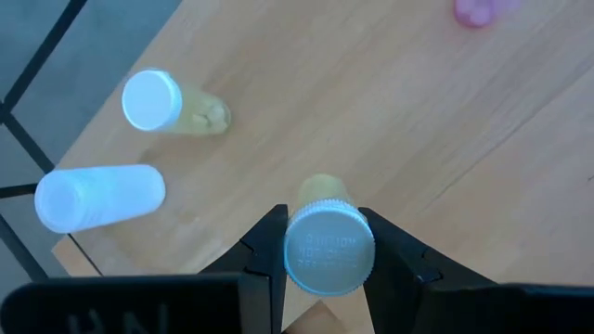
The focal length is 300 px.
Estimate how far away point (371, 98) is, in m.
0.17
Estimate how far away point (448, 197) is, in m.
0.30
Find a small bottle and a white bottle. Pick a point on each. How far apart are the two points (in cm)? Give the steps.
Small bottle: at (324, 242), depth: about 8.4 cm
White bottle: at (97, 197), depth: about 14.9 cm
Offset in the image plane: about 10.8 cm
Depth offset = 14.9 - 8.4 = 6.5 cm
Total distance = sqrt(offset in the image plane^2 + depth offset^2) = sqrt(10.8^2 + 6.5^2) = 12.6 cm
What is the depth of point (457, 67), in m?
0.16
